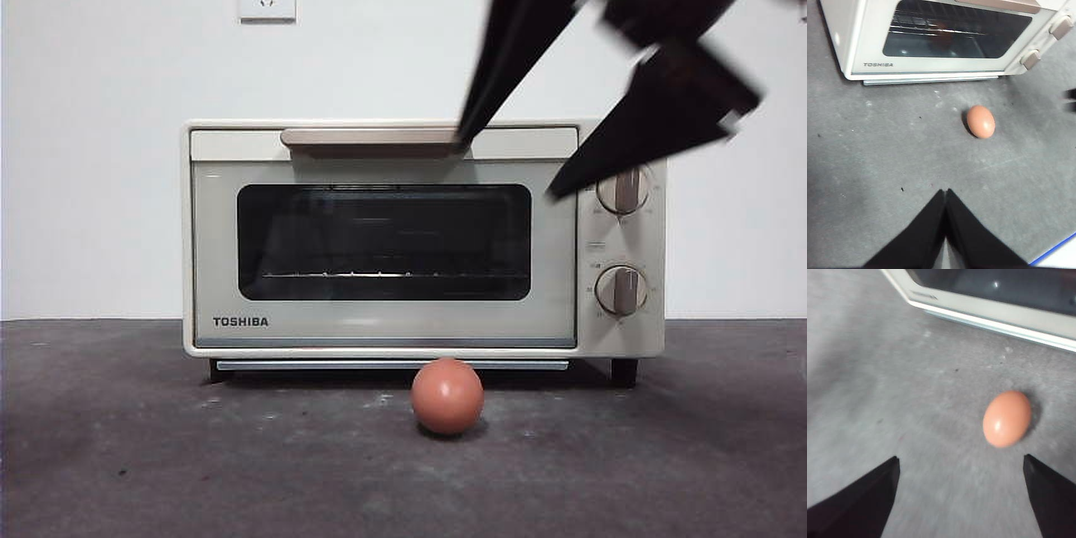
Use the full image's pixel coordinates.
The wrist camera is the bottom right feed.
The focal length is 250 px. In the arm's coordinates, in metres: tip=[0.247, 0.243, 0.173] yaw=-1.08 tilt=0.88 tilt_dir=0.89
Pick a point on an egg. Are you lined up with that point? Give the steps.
Egg: pixel (1006, 418)
Spot straight below the gripper: (1023, 489)
Offset right in the image ≈ -0.003 m
Offset up in the image ≈ 0.062 m
Image right, in the arm's axes = (cos(yaw), sin(yaw)) = (cos(-1.08), sin(-1.08)) = (0.471, -0.882)
Image up, in the arm's axes = (-sin(yaw), cos(yaw)) = (0.882, 0.471)
Move = offset right × image right + offset up × image up = -0.003 × (0.471, -0.882) + 0.062 × (0.882, 0.471) = (0.053, 0.032) m
Goal = tip + move = (0.247, 0.243) + (0.053, 0.032) = (0.300, 0.275) m
Length of the move = √(0.053² + 0.032²) = 0.062 m
Lined up (within 0.02 m)? 0.062 ≥ 0.02, so no
